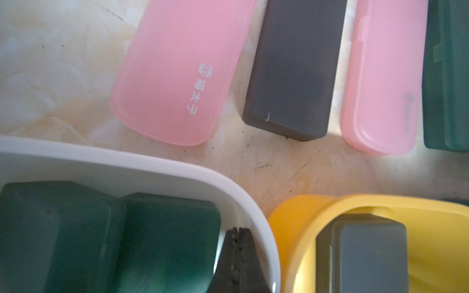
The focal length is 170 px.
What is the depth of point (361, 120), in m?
0.150
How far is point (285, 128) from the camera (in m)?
0.130
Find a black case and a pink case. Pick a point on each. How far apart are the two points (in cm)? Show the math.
Black case: pixel (289, 99), depth ≈ 12.7 cm
Pink case: pixel (171, 84), depth ≈ 11.8 cm
Offset in the image plane ≈ 8.7 cm
Depth offset = 12.7 - 11.8 = 0.9 cm
Distance = sqrt(offset in the image plane^2 + depth offset^2) = sqrt(8.7^2 + 0.9^2) = 8.7 cm
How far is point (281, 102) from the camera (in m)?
0.125
